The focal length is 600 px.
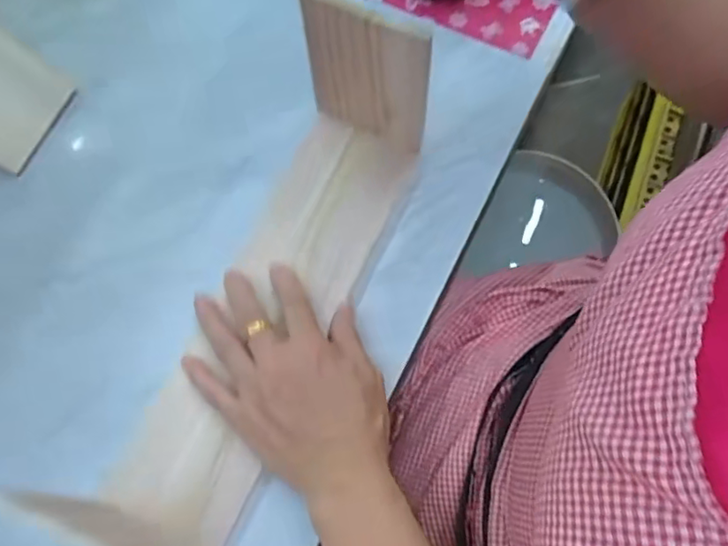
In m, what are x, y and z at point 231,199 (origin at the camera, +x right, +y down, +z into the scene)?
(-0.100, -0.053, 0.479)

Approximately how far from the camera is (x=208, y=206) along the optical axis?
0.48 m

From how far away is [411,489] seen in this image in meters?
0.42

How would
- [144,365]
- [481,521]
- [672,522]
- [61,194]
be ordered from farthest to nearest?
[61,194] → [144,365] → [481,521] → [672,522]

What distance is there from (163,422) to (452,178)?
0.28 m

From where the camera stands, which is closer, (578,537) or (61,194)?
(578,537)

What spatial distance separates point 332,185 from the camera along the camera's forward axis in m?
0.47

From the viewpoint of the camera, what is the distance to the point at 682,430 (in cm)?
16.4

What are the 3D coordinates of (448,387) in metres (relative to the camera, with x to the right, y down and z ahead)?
(0.065, 0.088, 0.445)

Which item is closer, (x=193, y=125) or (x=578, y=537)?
(x=578, y=537)

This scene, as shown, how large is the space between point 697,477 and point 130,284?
400 millimetres

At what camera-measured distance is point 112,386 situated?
420 mm

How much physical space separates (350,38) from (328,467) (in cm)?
27.5

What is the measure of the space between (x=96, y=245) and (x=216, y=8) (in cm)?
22.6

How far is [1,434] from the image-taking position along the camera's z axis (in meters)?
0.41

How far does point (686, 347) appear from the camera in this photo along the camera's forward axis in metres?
0.18

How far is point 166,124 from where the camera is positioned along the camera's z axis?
0.51m

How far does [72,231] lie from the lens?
466 millimetres

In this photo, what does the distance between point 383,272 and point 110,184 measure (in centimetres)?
21.9

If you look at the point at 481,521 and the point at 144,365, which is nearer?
the point at 481,521

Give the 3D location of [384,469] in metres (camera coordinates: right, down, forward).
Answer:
(0.013, 0.117, 0.341)

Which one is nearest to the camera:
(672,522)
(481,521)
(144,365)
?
(672,522)

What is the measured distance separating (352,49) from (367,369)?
21.4cm
